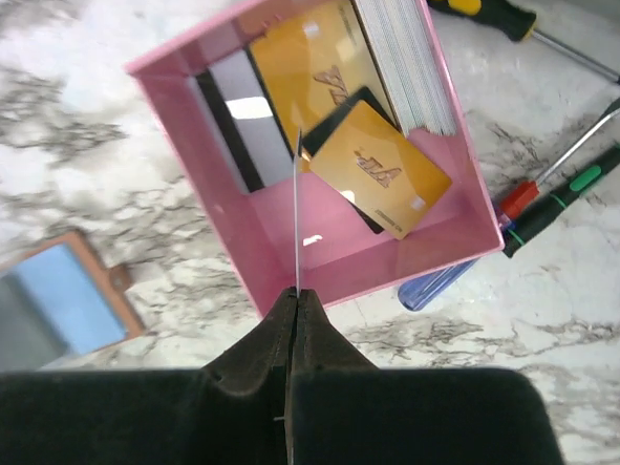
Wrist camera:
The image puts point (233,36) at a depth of 0.235 metres.
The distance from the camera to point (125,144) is 0.310 metres.
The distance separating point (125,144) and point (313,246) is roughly 0.160 metres.
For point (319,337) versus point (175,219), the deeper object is point (175,219).
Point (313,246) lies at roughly 0.311 metres from the camera.
